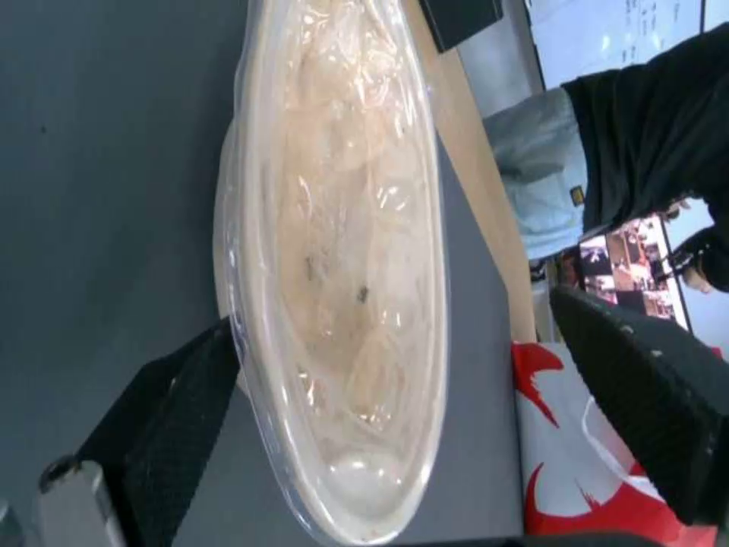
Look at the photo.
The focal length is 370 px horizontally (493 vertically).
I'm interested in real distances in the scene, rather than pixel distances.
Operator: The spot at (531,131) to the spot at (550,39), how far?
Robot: 168.7 cm
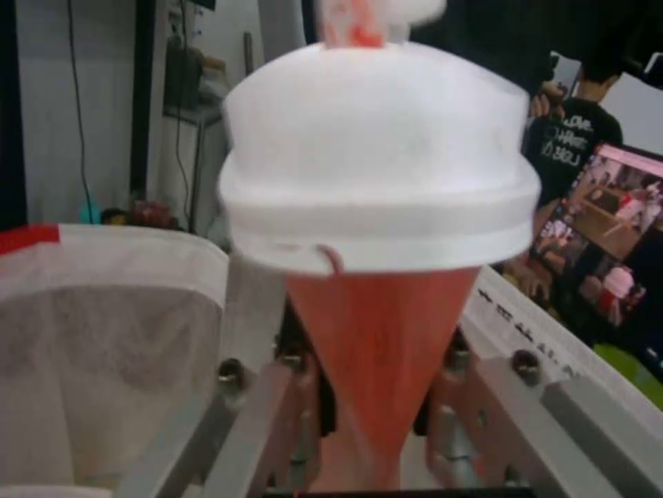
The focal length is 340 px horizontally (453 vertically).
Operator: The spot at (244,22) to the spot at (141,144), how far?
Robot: 157.2 cm
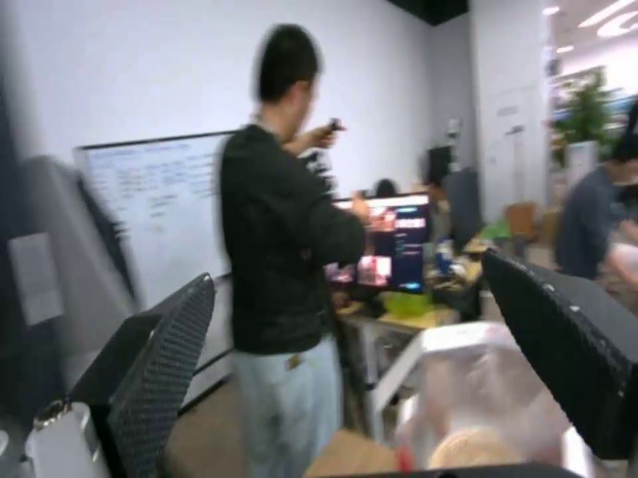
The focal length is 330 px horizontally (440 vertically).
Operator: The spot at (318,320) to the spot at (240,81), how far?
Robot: 208.4 cm
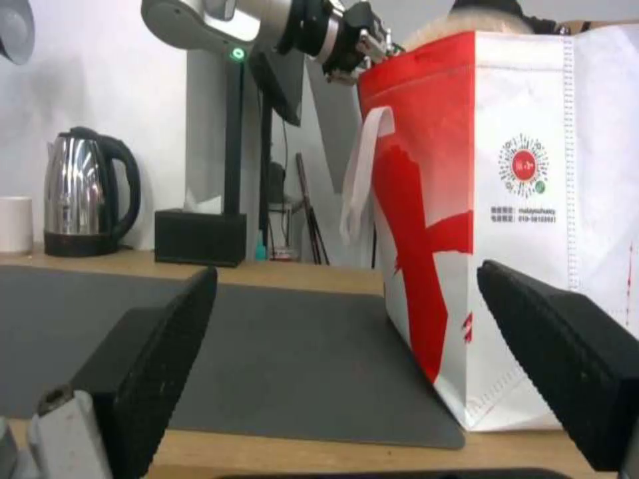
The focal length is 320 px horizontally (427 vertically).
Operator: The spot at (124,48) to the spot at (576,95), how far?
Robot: 98.0 cm
